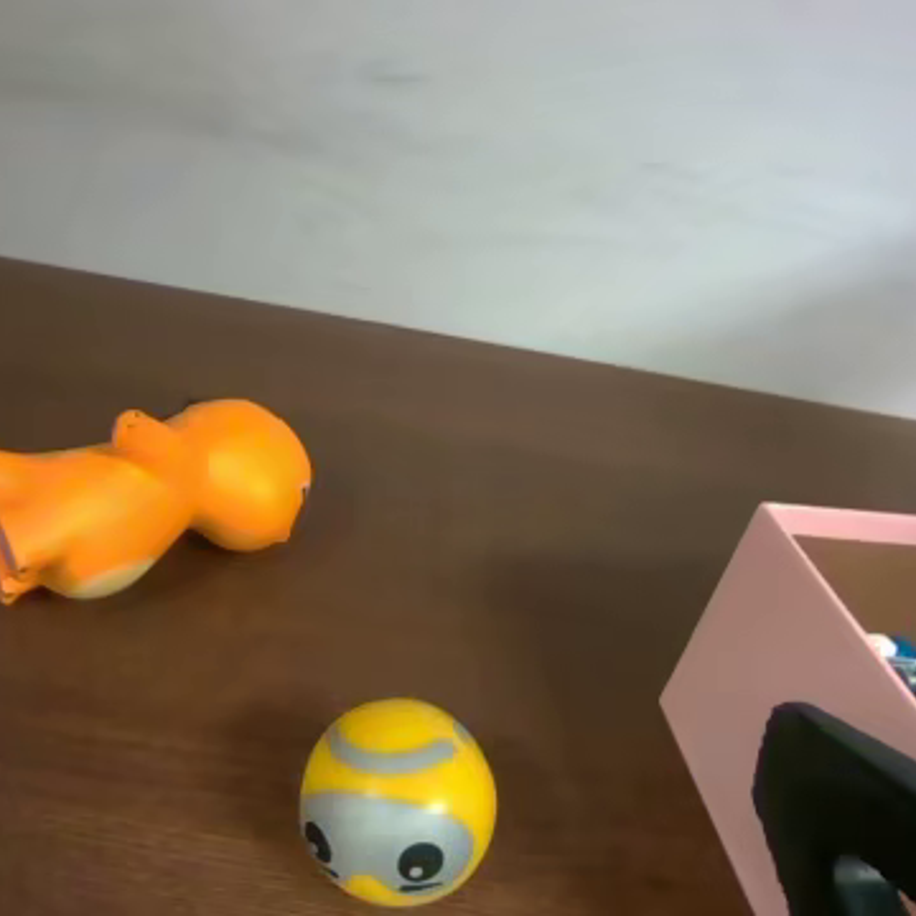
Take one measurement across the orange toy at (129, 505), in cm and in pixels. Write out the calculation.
Real size ≈ 6.8 cm
Edges: (121, 417), (136, 579)
Size in pixels = √((136 − 121)² + (579 − 417)²) = 163 px
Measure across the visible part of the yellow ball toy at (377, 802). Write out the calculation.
Real size ≈ 5.7 cm
Edges: (301, 802), (494, 802)
Size in pixels = 494 − 301 = 193 px
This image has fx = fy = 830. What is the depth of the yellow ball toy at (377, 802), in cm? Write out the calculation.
Distance = focal length × real size ÷ size in pixels = 830 × 5.7 ÷ 193 = 24.5 cm
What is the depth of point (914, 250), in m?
0.571
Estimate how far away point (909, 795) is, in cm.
7.1
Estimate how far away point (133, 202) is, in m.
0.600
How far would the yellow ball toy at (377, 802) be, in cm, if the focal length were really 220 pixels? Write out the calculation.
Distance = focal length × real size ÷ size in pixels = 220 × 5.7 ÷ 193 = 6.5 cm
